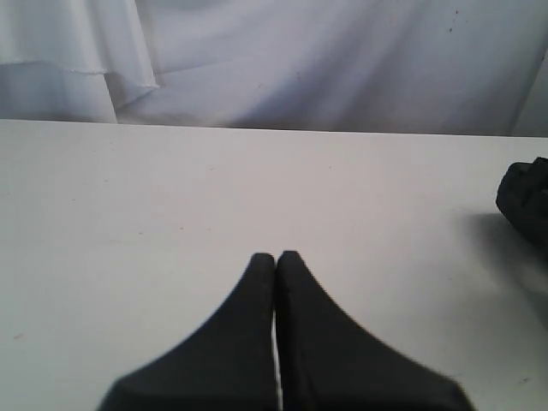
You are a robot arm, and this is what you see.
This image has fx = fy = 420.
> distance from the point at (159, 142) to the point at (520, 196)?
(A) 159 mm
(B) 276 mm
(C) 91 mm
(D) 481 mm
(D)
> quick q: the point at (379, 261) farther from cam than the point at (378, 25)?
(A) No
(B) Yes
(A)
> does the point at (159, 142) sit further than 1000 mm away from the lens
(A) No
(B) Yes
(A)
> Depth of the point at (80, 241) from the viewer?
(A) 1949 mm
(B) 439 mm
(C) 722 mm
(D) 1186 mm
(B)
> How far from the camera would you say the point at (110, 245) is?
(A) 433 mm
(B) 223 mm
(A)
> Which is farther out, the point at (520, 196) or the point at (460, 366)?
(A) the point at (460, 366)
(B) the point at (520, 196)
(B)
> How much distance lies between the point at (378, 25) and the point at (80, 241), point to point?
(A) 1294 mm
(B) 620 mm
(B)
